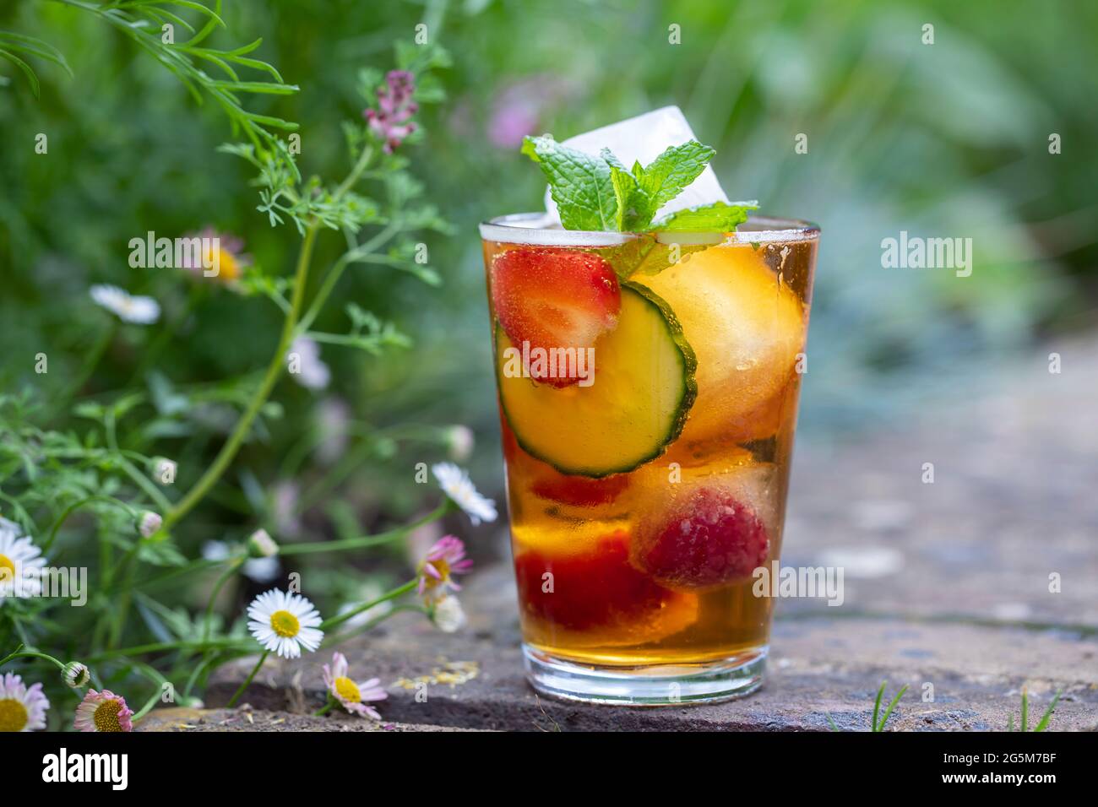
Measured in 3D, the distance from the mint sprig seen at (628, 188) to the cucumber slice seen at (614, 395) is 5.1 cm.
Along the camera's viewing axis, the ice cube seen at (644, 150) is 46.0 cm out.
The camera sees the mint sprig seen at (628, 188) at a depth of 43.0 cm.
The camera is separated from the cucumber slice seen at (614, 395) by 43.2 cm.
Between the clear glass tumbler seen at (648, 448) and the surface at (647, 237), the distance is 5.2 cm.
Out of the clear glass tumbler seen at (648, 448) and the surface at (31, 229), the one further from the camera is the surface at (31, 229).
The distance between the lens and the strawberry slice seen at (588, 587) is 44.3 cm.
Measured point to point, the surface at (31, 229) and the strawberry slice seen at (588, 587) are 27.5 cm apart.
